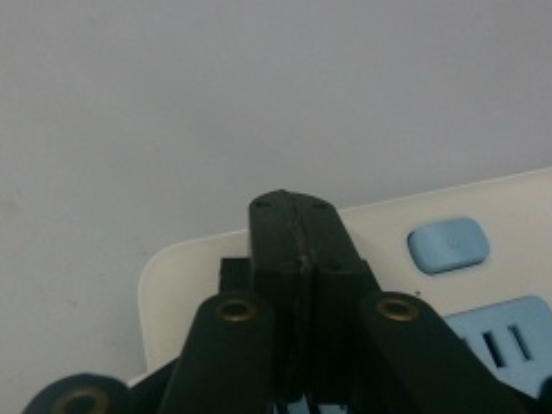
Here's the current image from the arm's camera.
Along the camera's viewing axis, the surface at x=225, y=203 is 151 mm out.
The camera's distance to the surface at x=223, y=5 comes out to 190 mm.
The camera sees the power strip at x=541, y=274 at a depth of 118 mm.
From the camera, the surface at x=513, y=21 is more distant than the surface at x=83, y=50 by 30 mm.
